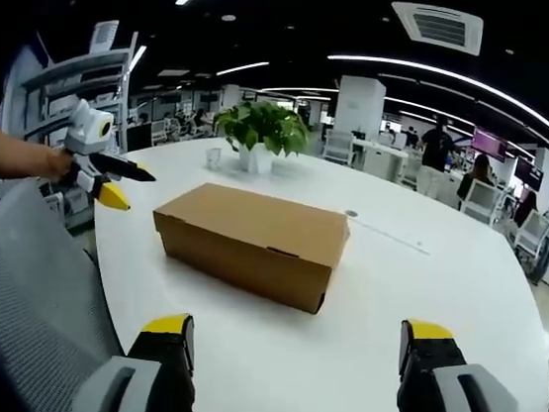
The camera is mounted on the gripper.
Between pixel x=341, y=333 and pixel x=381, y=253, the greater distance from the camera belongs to pixel x=381, y=253.
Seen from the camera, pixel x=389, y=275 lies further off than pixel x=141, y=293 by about 0.078 m.
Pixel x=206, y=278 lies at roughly 0.308 m from the camera.
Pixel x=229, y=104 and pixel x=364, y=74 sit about 4.031 m from each other.
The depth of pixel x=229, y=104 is 5.941 m.
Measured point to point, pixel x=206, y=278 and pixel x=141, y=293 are 0.112 m apart.
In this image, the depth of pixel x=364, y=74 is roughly 4.378 m.
